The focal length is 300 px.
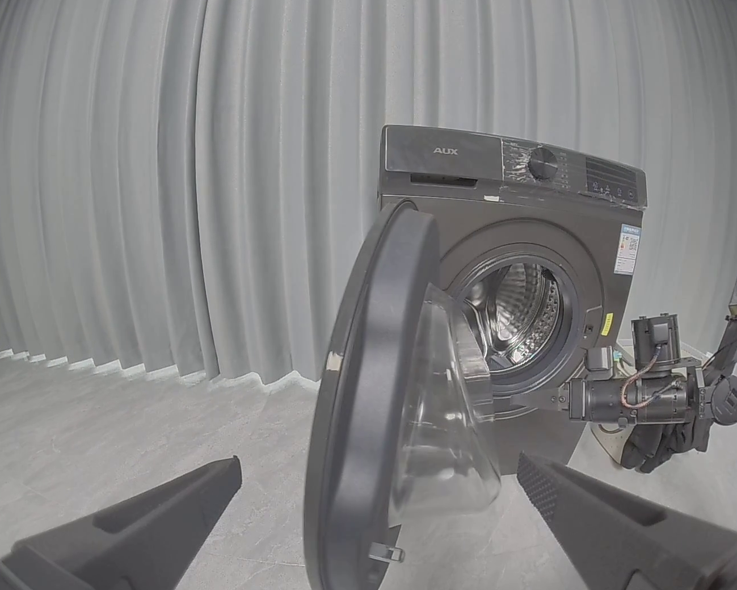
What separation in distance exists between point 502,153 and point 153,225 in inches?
46.88

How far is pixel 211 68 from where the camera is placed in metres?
0.83

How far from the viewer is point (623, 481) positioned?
0.61 metres

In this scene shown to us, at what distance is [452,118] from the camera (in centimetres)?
96.0

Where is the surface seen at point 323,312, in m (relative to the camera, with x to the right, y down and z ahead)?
(-0.173, 0.067, 1.131)

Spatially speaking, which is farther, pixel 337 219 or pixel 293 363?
pixel 293 363

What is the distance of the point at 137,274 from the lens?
104.0 centimetres

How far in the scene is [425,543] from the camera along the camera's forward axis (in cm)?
53.6

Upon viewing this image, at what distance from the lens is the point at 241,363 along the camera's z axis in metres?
1.18

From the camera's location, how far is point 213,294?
1060 millimetres

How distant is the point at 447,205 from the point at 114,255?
131.9cm

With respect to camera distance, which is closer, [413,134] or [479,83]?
[413,134]

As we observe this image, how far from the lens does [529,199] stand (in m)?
0.50

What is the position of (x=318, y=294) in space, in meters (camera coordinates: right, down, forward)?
(-0.189, -0.003, 1.098)

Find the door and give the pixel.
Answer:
(364, 413)

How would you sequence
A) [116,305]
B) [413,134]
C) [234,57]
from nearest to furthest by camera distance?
[413,134] < [234,57] < [116,305]

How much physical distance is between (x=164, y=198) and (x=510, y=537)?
1.51 meters

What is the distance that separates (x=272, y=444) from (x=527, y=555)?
775 millimetres
